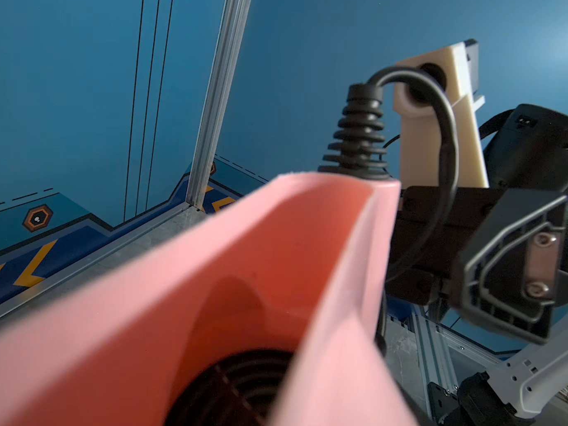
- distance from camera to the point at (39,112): 0.375 m
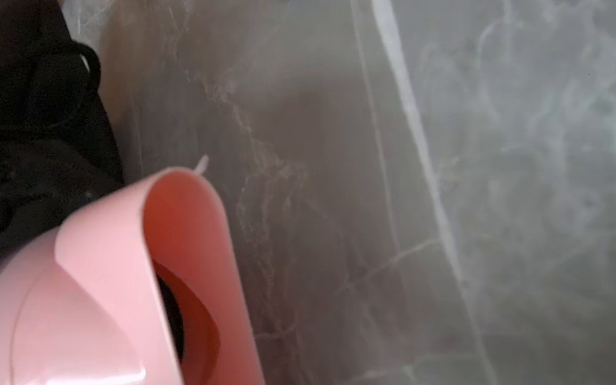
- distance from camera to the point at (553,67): 0.096 m
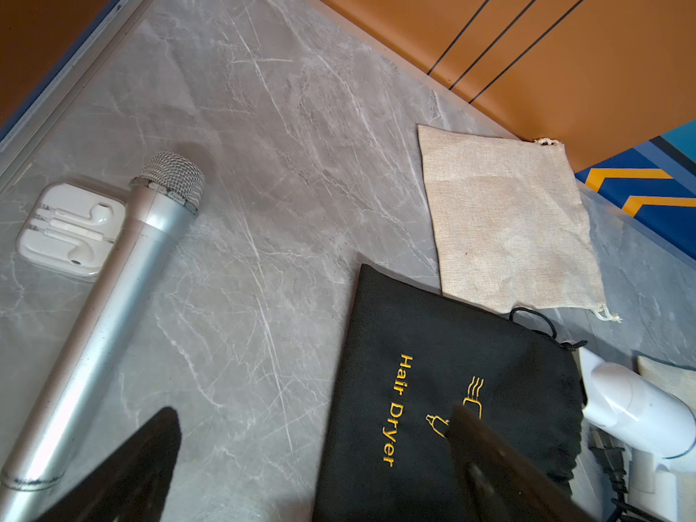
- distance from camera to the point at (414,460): 0.270 m
